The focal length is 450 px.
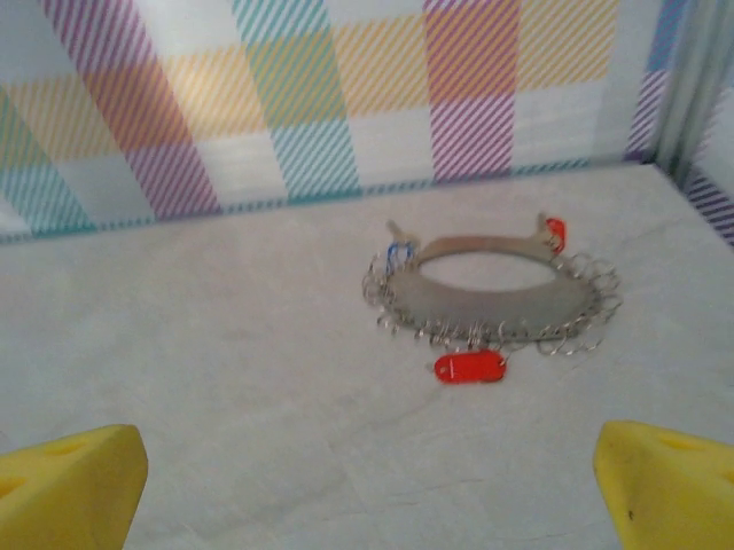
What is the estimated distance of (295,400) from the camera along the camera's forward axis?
323 mm

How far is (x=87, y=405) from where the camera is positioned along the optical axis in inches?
13.75

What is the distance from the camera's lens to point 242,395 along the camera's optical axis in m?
0.332

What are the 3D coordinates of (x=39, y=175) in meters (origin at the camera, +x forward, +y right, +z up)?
(0.529, -0.382, 0.120)

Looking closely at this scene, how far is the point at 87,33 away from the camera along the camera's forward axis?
42.8 cm

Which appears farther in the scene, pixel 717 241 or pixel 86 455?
pixel 717 241

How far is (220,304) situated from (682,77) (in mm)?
493

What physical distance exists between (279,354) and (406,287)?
121mm

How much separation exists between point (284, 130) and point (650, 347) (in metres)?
0.395

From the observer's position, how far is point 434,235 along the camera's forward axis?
1.423ft

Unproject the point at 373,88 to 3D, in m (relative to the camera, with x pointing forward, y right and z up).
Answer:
(0.460, 0.012, 0.192)

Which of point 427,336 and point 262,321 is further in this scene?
point 262,321

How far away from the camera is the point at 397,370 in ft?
1.074

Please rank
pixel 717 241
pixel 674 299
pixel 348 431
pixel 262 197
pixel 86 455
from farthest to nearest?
1. pixel 262 197
2. pixel 717 241
3. pixel 674 299
4. pixel 348 431
5. pixel 86 455

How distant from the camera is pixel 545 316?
1.116ft

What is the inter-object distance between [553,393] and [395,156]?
12.38 inches

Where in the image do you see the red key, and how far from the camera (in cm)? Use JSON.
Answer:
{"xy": [470, 367], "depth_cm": 31.4}

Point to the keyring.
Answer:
(493, 303)

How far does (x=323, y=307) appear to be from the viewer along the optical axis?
1.266 feet
